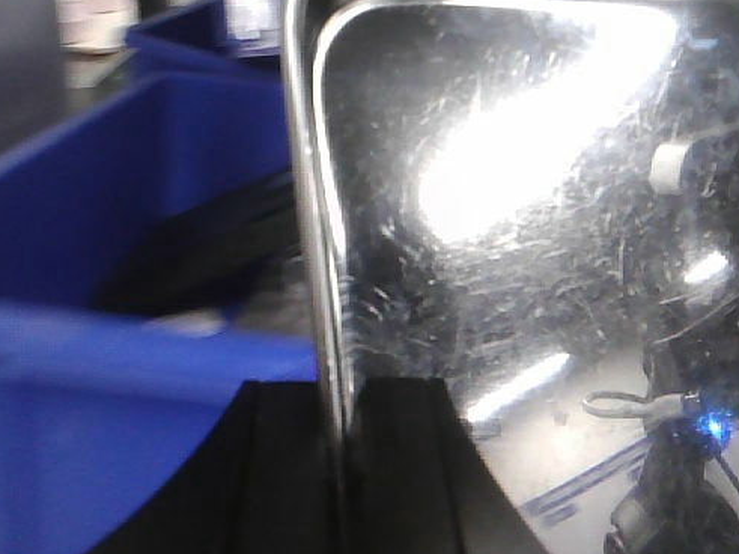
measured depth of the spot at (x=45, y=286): 55.2 cm
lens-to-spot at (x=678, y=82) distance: 17.4 cm
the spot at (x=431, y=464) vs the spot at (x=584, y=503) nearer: the spot at (x=431, y=464)
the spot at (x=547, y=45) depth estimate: 16.6 cm
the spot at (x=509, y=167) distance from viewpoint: 16.1 cm
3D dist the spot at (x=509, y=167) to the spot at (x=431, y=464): 8.8 cm
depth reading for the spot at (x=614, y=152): 16.8 cm
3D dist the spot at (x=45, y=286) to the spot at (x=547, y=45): 48.2 cm
